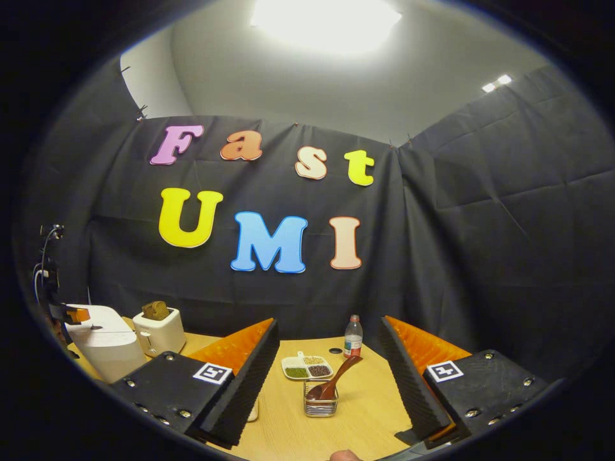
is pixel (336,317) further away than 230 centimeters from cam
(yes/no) No.
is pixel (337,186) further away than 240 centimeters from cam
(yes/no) No.
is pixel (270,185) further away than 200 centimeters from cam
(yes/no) No.
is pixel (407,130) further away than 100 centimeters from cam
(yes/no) Yes.
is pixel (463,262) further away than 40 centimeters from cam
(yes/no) Yes.
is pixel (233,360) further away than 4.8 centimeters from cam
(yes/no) Yes.
